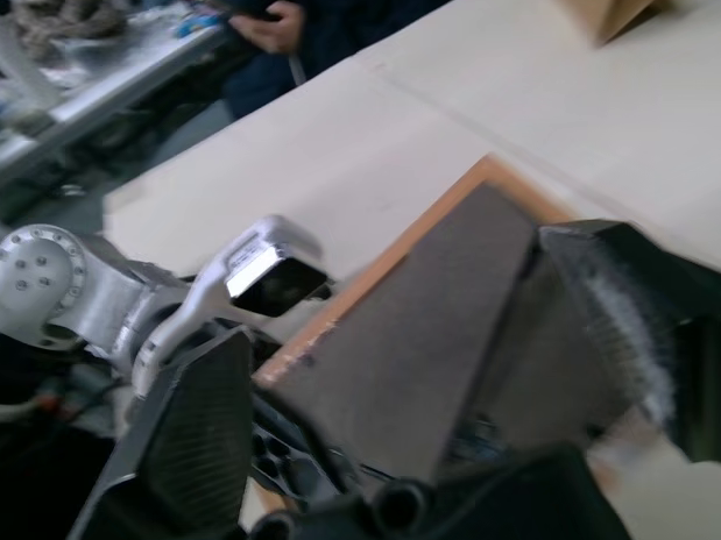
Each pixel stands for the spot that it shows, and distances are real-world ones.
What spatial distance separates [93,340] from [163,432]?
20.9 centimetres

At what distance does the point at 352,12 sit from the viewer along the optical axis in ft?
2.88

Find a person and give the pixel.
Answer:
[282,27]

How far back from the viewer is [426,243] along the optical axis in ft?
0.70

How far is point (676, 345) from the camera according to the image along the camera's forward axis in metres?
0.06

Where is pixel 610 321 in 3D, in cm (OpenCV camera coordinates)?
(4.2, 0.9, 7.7)

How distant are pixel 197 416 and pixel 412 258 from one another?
0.15 metres

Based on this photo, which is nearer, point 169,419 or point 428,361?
point 169,419

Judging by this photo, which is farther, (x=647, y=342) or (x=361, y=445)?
(x=361, y=445)

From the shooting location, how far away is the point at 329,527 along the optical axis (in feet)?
0.18

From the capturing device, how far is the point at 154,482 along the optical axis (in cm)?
6.6

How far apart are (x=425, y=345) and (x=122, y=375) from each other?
0.17m

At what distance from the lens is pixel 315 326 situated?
0.720 feet

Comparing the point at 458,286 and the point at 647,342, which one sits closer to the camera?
the point at 647,342

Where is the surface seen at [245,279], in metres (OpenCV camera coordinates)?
(-0.048, 0.004, 0.192)

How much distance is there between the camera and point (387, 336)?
211 mm

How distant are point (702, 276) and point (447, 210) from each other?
15.2 centimetres

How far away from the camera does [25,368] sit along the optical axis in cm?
28.6
